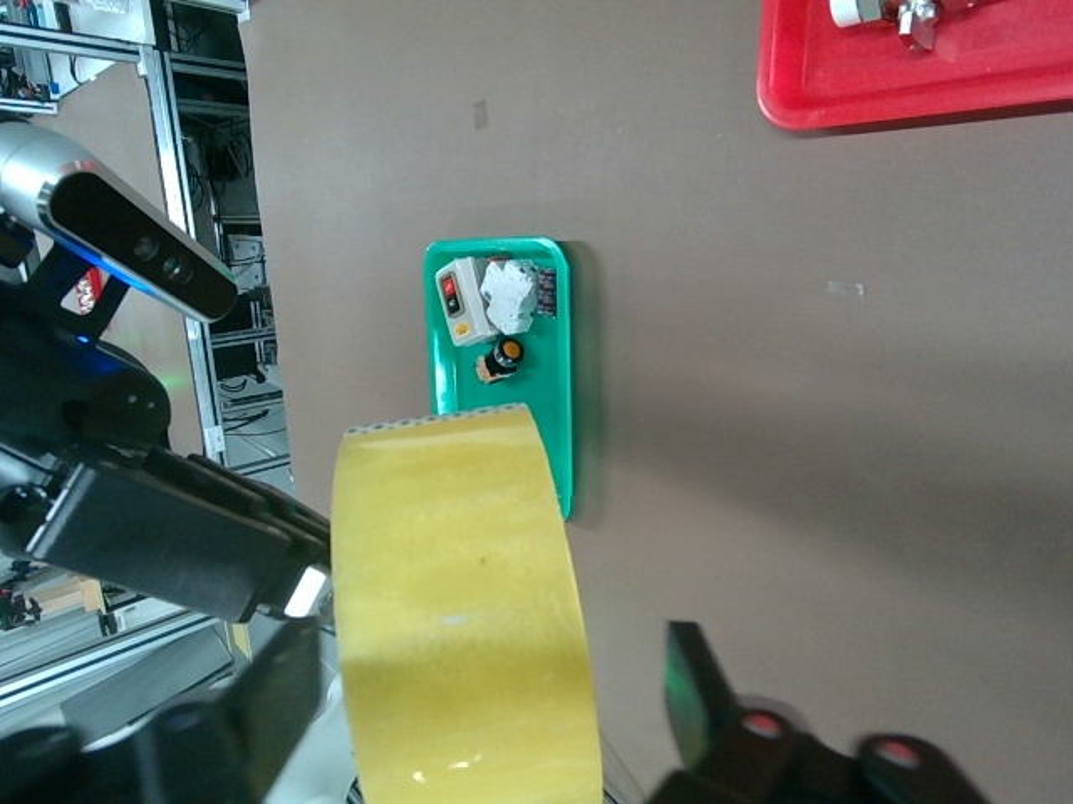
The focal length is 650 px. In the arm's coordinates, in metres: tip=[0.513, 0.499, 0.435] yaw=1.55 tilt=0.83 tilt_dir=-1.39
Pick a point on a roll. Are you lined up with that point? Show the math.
Roll: at (455, 587)
Where the gripper would land if it went straight down: (498, 640)
Offset right in the picture ~ 0.003 m
Offset up in the picture ~ 0.022 m
Picture right, in the arm's axes = (cos(yaw), sin(yaw)) = (cos(1.55), sin(1.55)) = (0.021, 1.000)
Picture up, in the arm's axes = (-sin(yaw), cos(yaw)) = (-1.000, 0.021)
Move = offset right * picture right + offset up * picture up = 0.003 * (0.021, 1.000) + 0.022 * (-1.000, 0.021) = (-0.022, 0.003) m
New position = tip + move = (0.513, 0.499) + (-0.022, 0.003) = (0.491, 0.502) m
Distance to move = sqrt((-0.022)**2 + 0.003**2) = 0.022 m
Lined up (within 0.02 m)? 0.022 >= 0.02, so no
